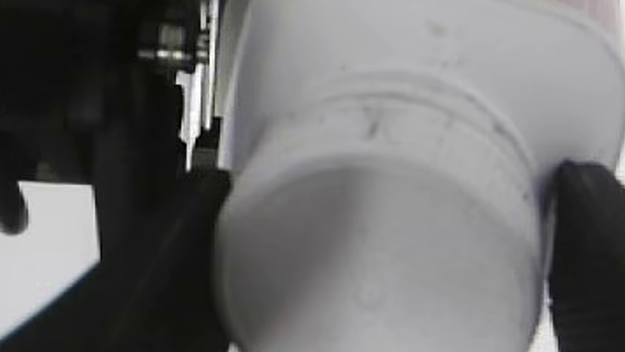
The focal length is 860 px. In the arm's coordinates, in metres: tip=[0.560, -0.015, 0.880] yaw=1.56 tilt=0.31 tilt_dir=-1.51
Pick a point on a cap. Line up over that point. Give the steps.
Cap: at (375, 277)
Going straight down, the gripper lands at: (397, 232)
Gap right in the picture ≈ 0.005 m, ignoring height (the point only appears left of the landing spot because of the viewpoint)
Gap up in the picture ≈ 0.012 m, ignoring height (the point only appears below the landing spot because of the viewpoint)
Picture right, in the arm's axes = (cos(yaw), sin(yaw)) = (cos(1.56), sin(1.56)) = (0.011, 1.000)
Picture up, in the arm's axes = (-sin(yaw), cos(yaw)) = (-1.000, 0.011)
Move = gap right × picture right + gap up × picture up = 0.005 × (0.011, 1.000) + 0.012 × (-1.000, 0.011) = (-0.012, 0.005) m
Goal = tip + move = (0.560, -0.015) + (-0.012, 0.005) = (0.548, -0.010) m
Distance to move = √((-0.012)² + 0.005²) = 0.013 m
Lined up before moving (within 0.02 m)? 0.013 < 0.02, so yes
